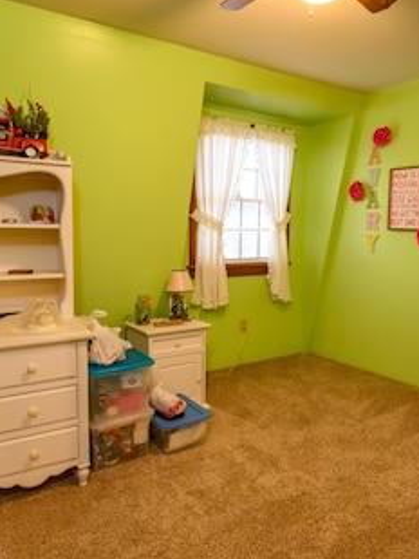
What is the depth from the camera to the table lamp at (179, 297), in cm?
310.7
